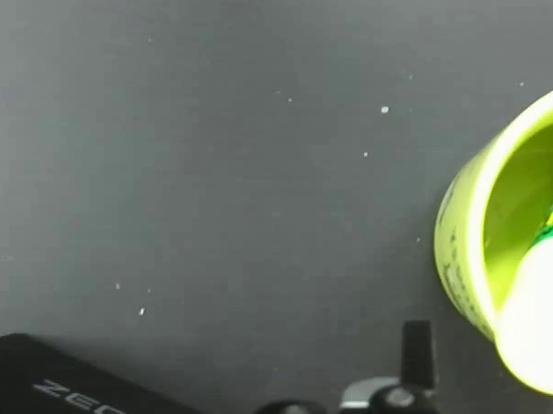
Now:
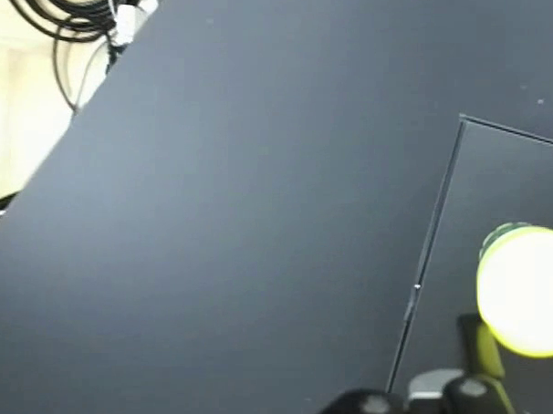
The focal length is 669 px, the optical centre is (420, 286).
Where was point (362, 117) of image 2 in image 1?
out of view
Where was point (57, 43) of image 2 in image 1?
out of view
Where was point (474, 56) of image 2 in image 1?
[40, 224]
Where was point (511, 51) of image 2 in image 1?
[101, 227]
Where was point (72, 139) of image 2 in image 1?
out of view
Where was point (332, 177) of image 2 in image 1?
out of view
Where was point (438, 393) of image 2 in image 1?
on the gripper
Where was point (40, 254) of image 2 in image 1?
out of view
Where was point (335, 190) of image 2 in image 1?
out of view
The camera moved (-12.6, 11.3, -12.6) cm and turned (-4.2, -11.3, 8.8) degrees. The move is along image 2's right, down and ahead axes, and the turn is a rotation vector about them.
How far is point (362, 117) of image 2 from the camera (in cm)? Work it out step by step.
Match in image 1: out of view, so can't triangulate
Depth ~ 41.0 cm
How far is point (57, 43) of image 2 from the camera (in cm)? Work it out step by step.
Match in image 1: out of view, so can't triangulate
Depth ~ 120.4 cm
